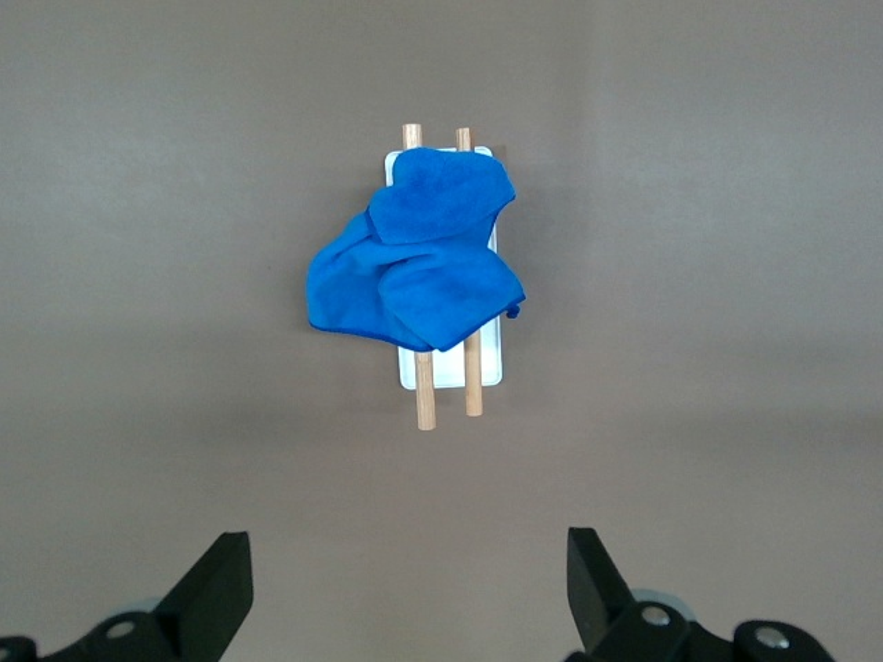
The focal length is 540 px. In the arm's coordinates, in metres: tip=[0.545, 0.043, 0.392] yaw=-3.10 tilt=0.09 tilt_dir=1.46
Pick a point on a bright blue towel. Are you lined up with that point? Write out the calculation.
Bright blue towel: pixel (415, 268)
Spot straight below the gripper: (440, 331)
Offset right in the image ≈ -0.014 m
Offset up in the image ≈ 0.072 m
Image right, in the arm's axes = (cos(yaw), sin(yaw)) = (cos(-3.10), sin(-3.10)) = (-0.999, -0.042)
Image up, in the arm's axes = (-sin(yaw), cos(yaw)) = (0.042, -0.999)
Move = offset right * image right + offset up * image up = -0.014 * (-0.999, -0.042) + 0.072 * (0.042, -0.999) = (0.017, -0.071) m
Target = tip + move = (0.545, 0.043) + (0.017, -0.071) = (0.562, -0.028) m
Distance to move = sqrt(0.017^2 + (-0.071)^2) = 0.073 m
Lined up (within 0.02 m)? 0.073 >= 0.02, so no
